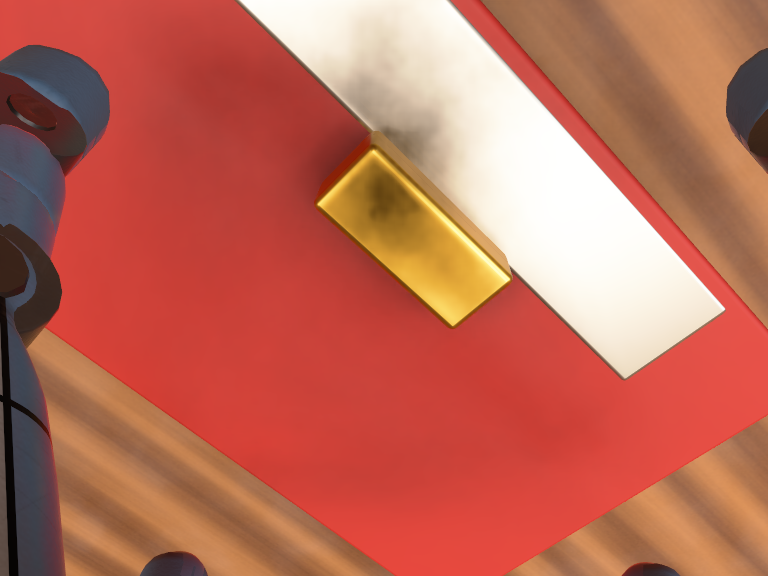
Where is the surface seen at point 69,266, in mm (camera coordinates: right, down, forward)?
(-88, -6, 178)

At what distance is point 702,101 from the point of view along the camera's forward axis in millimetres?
259

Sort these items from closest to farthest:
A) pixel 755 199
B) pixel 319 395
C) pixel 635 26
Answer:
1. pixel 319 395
2. pixel 635 26
3. pixel 755 199

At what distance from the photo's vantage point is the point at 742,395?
0.189 m

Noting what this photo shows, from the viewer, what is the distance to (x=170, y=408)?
0.200 meters

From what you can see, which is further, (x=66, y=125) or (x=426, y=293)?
(x=426, y=293)

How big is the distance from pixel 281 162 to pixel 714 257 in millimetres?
219

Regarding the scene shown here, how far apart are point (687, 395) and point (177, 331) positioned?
0.152 metres

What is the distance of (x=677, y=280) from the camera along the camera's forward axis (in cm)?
17.2

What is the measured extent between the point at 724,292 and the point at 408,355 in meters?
0.089

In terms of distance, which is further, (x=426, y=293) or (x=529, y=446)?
(x=529, y=446)

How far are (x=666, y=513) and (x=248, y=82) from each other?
33.6 cm

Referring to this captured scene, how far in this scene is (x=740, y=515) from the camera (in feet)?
1.182

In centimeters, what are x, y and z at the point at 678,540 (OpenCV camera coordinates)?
(17.2, 14.8, 37.1)

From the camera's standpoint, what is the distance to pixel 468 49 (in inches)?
5.80

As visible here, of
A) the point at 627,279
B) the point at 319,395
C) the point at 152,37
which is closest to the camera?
the point at 152,37

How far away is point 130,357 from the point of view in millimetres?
192

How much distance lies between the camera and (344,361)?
0.189m

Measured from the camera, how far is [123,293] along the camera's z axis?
18.2 cm

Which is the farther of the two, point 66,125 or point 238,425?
point 238,425

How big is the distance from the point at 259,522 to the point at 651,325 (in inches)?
11.09

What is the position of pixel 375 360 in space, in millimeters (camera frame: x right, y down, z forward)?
(-3, 22, 188)
